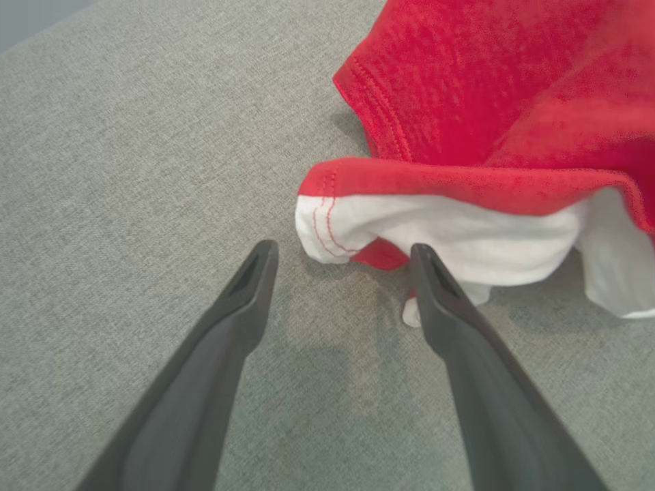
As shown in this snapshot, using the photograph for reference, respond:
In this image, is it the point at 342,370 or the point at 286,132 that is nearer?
the point at 342,370

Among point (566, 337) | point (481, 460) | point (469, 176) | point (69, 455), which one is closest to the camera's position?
point (481, 460)

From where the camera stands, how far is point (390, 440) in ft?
0.480

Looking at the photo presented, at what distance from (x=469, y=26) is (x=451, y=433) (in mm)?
168

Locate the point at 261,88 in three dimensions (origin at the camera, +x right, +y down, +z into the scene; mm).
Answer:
(-38, -92, 191)

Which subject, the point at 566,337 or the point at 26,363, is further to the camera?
the point at 566,337

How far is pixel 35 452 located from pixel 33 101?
0.600 ft

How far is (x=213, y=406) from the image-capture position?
0.066 m

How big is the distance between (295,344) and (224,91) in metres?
0.146

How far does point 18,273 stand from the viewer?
6.00 inches

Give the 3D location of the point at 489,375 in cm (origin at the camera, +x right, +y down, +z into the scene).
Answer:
(3.2, 2.6, 6.6)

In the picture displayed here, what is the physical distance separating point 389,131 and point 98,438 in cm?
18.0

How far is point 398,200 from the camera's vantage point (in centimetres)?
10.6

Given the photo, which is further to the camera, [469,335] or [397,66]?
[397,66]

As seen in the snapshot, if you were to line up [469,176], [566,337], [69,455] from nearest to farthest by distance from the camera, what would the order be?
[469,176] → [69,455] → [566,337]

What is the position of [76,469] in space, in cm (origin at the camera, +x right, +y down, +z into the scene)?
(-10.1, 9.1, 13.2)

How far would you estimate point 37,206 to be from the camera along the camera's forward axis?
163mm

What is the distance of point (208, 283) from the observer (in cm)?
15.6

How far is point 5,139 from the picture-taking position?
175mm

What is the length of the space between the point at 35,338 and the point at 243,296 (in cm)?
12.7

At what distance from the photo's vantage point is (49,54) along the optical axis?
0.652 feet

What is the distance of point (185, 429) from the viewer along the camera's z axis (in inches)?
2.31

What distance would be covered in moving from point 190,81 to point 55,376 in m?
0.164
